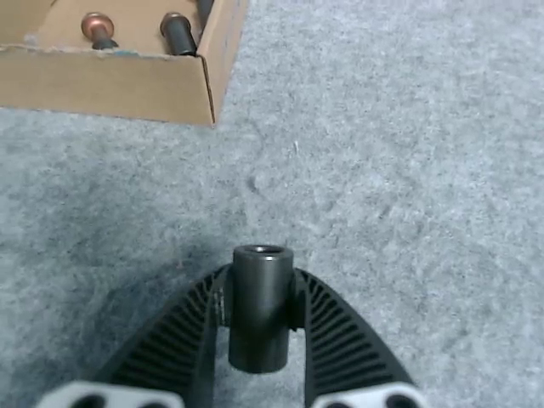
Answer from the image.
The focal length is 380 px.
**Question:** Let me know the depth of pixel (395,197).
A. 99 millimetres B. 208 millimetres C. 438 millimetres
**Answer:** B. 208 millimetres

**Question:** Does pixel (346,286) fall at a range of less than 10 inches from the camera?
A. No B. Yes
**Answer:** B. Yes

